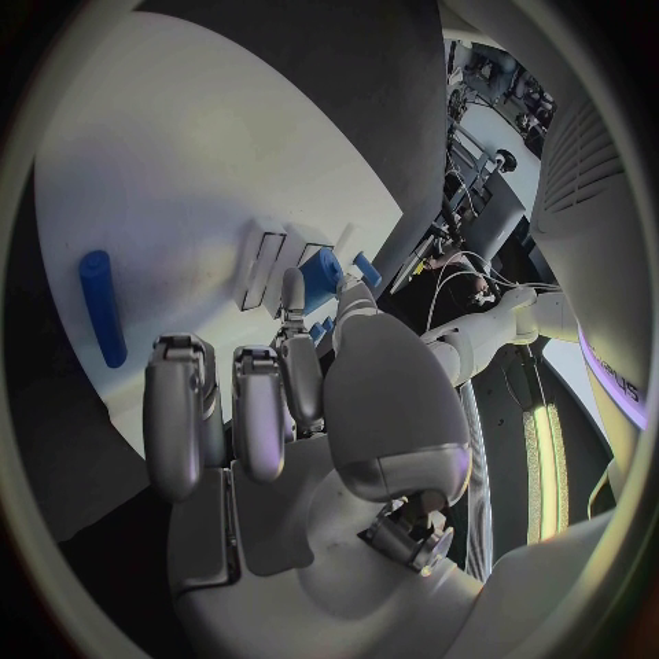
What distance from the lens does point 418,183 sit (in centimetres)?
25.3

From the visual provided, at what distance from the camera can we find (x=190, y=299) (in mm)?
100

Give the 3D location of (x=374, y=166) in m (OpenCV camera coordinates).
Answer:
(0.048, -0.125, 0.148)

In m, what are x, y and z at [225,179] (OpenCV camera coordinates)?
(-0.048, -0.058, 0.071)

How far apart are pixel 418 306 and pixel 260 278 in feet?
8.913

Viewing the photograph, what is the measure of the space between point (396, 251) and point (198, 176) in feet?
1.528

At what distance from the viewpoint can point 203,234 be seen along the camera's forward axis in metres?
0.082

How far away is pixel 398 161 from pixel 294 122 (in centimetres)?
15.5

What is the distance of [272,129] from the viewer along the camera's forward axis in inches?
2.74

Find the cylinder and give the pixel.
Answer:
(102, 306)

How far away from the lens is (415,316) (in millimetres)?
2463

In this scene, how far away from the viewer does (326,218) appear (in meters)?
0.153

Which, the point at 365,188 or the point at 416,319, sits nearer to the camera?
the point at 365,188

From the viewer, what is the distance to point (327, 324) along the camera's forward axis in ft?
1.092

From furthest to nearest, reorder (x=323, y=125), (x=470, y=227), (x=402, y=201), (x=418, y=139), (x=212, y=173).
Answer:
(x=470, y=227), (x=402, y=201), (x=418, y=139), (x=323, y=125), (x=212, y=173)

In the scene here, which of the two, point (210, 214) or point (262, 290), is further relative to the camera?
point (262, 290)

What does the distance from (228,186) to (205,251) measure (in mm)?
33

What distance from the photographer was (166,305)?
0.087 m
